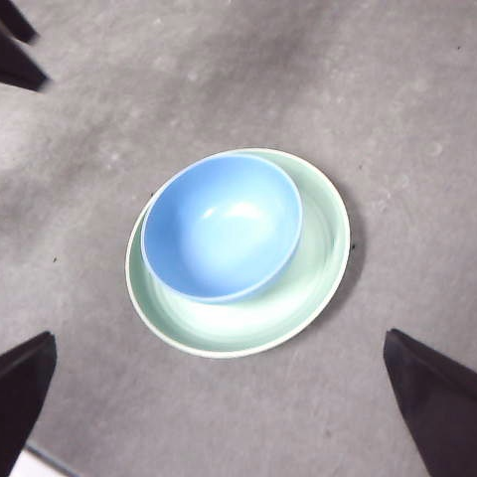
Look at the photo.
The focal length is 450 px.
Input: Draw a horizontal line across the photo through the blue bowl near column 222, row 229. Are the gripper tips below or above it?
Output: Below.
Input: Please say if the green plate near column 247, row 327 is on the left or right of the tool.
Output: Right.
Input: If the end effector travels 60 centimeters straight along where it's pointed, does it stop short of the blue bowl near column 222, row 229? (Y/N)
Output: N.
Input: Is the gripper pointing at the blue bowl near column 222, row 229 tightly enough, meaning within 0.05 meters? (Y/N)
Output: N.
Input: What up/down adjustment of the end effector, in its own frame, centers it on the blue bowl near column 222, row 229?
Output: 7.4 centimeters down.
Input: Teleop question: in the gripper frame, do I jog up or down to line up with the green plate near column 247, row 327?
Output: Down.
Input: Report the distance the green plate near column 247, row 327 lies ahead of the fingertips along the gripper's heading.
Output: 21.3 centimeters.
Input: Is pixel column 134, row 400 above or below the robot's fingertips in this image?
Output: Below.
